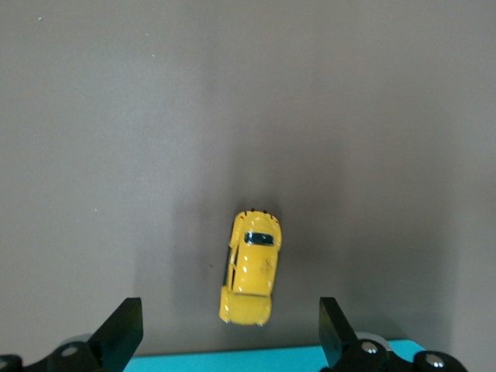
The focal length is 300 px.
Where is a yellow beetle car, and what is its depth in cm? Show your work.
Pixel: (256, 242)
Opposite edges: (242, 323), (259, 212)
Size in the image = sqrt((259 - 242)^2 + (323 - 212)^2) = 112 px
Real size: about 10.2 cm
Distance from the camera = focal length * real size / size in the image = 300 * 10.2 / 112 = 27.3 cm
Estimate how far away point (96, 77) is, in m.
0.264
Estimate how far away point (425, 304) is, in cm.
32.6
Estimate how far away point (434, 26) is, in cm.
30.6
